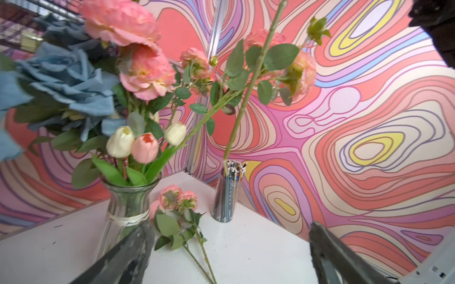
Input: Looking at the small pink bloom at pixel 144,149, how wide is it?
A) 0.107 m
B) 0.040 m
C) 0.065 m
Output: B)
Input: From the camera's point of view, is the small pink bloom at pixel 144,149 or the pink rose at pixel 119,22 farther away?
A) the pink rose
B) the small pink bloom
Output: B)
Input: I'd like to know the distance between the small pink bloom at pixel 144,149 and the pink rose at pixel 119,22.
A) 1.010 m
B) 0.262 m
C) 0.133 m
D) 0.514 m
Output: C)
